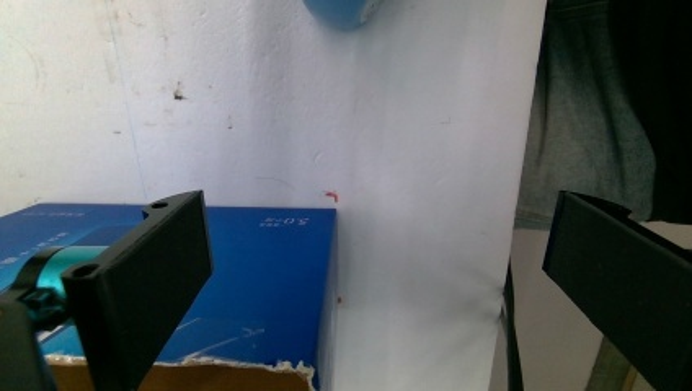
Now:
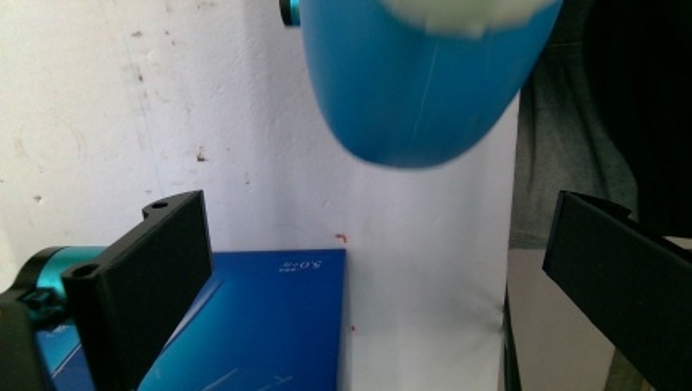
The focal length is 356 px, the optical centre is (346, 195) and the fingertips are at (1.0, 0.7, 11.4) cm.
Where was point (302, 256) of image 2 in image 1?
[288, 213]
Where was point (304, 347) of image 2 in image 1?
[282, 301]
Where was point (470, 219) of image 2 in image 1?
[476, 184]
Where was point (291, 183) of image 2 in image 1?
[279, 130]
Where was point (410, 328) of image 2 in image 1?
[401, 305]
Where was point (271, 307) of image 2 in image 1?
[248, 259]
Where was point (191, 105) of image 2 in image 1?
[170, 31]
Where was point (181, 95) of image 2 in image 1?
[159, 19]
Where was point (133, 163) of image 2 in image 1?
[100, 98]
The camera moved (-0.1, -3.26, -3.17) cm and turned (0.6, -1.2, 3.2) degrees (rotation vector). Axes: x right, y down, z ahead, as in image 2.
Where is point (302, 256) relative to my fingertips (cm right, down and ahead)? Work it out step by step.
Same point in image 1: (288, 213)
Lens distortion: small
With the camera's turn undone = (288, 213) rotated by (-0.6, 1.2, -3.2) degrees = (297, 220)
Shift in y = 220 - 256 = -36 px
Pixels from centre = 220 - 195 = 25 px
Depth = (focal length * move down - pixels from centre * move ahead) / shift = (356 * (-3.26) - 25 * (-3.17)) / (-36) = (-1160.56 - (-79.25)) / (-36) = -1081.31 / (-36) = 30.0 cm
Right of the camera = (x - centre x) * depth / focal length = (302 - 346) * 30.0 / 356 = -3.7 cm
Down from the camera = (y - centre y) * depth / focal length = (256 - 195) * 30.0 / 356 = 5.1 cm
From the fingertips = (right, down, depth) - fingertips = (-3.7, 5.1, 30.0) - (1.0, 0.7, 11.4) = (-4.7, 4.4, 18.6) cm
Is that point where the fingertips would close? no
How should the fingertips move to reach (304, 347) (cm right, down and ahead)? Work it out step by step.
Same point in image 1: (282, 301)
Lens distortion: small
With the camera's turn undone = (282, 301) rotated by (-0.6, 1.2, -3.2) degrees = (296, 308)
Shift in y = 308 - 347 = -39 px
Pixels from centre = 308 - 195 = 113 px
Depth = (focal length * move down - pixels from centre * move ahead) / shift = (356 * (-3.26) - 113 * (-3.17)) / (-39) = (-1160.56 - (-358.21)) / (-39) = -802.35 / (-39) = 20.6 cm
Right of the camera = (x - centre x) * depth / focal length = (304 - 346) * 20.6 / 356 = -2.4 cm
Down from the camera = (y - centre y) * depth / focal length = (347 - 195) * 20.6 / 356 = 8.8 cm
From the fingertips = (right, down, depth) - fingertips = (-2.4, 8.8, 20.6) - (1.0, 0.7, 11.4) = (-3.4, 8.1, 9.2) cm
Is that point where the fingertips would close? no
